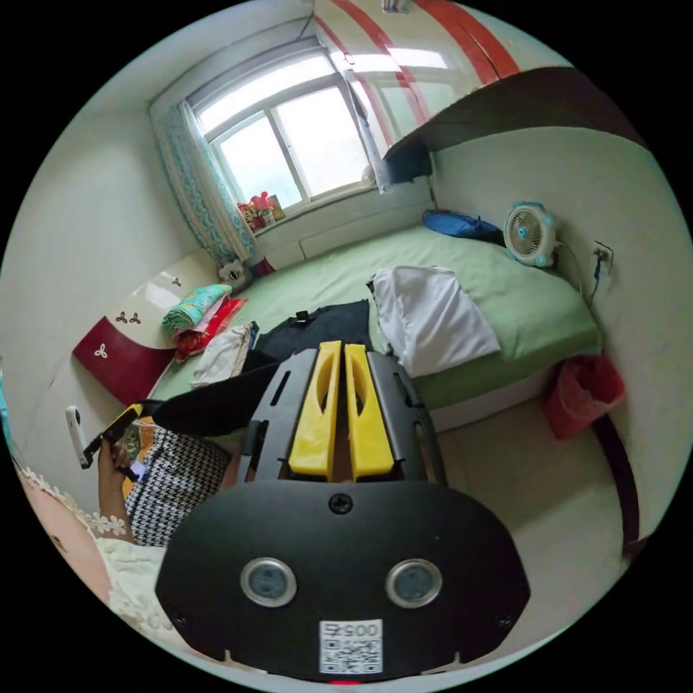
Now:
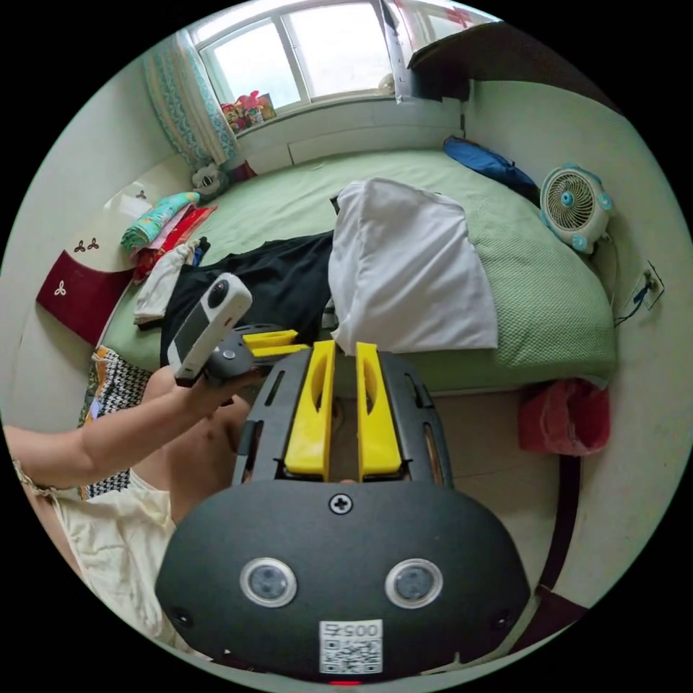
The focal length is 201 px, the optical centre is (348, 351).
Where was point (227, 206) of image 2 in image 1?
[259, 297]
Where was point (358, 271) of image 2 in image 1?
[404, 325]
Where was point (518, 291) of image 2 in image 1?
[504, 313]
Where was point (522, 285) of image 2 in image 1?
[505, 308]
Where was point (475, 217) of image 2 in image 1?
[462, 274]
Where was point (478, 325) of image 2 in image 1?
[484, 339]
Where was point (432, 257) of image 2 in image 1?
[444, 307]
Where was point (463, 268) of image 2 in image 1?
[465, 309]
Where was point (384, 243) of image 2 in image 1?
[413, 306]
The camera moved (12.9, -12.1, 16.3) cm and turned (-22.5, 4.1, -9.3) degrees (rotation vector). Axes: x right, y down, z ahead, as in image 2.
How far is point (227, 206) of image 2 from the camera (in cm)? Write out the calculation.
Same point in image 1: (259, 297)
Lens distortion: too large to triangulate
Depth ≈ 107.9 cm
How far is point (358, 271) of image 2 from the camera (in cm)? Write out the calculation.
Same point in image 1: (404, 325)
Lens distortion: small
With the camera's turn undone = (404, 325) rotated by (22.5, -4.1, 9.3) degrees = (406, 247)
Parallax in x = 406 - 358 = 48 px
Pixels from centre = 406 - 348 = 58 px
Depth = (focal length × move right - pixels from centre × move ahead) / parallax = (201 × 12.9 - 58 × 16.3) / 48 = (2592.9 - 945.4) / 48 = 1647.5 / 48 = 34.3 cm
